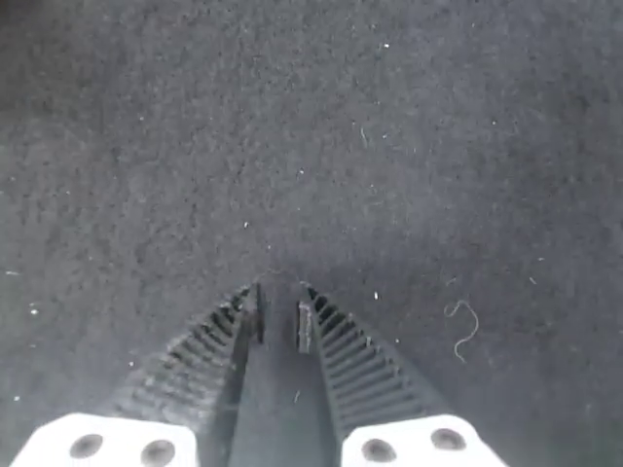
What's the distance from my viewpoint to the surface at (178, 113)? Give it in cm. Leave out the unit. 14
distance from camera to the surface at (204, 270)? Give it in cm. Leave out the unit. 14
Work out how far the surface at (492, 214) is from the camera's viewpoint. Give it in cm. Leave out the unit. 14
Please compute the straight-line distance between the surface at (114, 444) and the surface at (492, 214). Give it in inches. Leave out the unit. 5
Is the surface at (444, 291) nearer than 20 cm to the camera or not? yes
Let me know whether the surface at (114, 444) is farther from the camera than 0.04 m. yes
